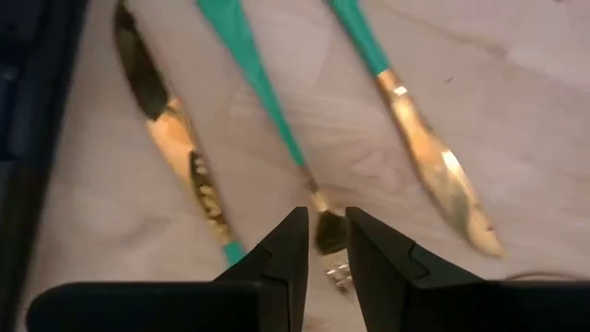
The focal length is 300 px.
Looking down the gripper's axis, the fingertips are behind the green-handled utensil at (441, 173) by 61 mm.
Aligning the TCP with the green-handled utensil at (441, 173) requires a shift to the right.
